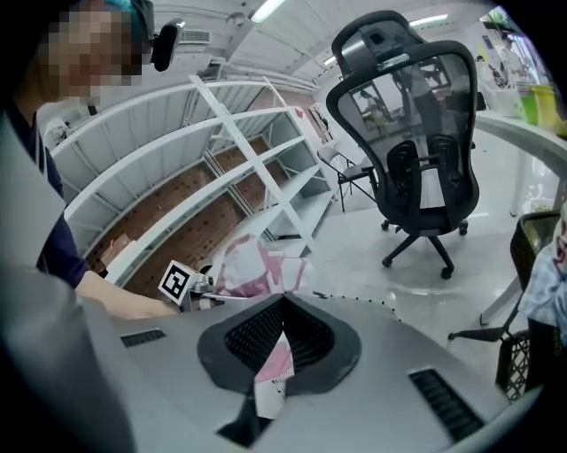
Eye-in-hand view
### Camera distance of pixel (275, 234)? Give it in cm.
roughly 170.1 cm

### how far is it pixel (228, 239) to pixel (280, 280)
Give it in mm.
roughly 1054 mm

